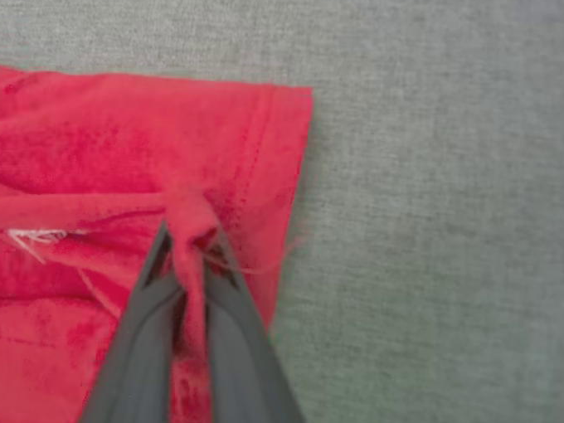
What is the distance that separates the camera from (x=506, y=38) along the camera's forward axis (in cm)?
14.5

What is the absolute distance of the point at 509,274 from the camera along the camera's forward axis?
0.13 meters

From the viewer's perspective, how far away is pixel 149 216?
0.400 feet

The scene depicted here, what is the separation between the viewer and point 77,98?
0.13 meters

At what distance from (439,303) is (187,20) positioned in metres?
0.13

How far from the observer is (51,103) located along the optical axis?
135 mm

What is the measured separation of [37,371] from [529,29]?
19.6 cm

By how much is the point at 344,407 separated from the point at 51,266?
4.13 inches

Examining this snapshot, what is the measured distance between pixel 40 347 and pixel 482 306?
5.44 inches

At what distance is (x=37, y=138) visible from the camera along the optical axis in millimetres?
131

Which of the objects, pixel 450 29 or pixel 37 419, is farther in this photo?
pixel 450 29

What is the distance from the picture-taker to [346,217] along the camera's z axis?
0.13 m

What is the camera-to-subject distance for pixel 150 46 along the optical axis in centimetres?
14.5

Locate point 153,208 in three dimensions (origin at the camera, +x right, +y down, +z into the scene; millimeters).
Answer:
(-39, -1, 120)

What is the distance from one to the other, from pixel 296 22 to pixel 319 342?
10.8cm

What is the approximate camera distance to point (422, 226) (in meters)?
0.13

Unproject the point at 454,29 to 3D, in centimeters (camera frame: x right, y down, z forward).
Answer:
(5.5, -6.0, 14.6)

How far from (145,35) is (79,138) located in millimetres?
48

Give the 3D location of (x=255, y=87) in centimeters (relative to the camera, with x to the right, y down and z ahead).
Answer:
(-0.9, -4.1, 13.6)
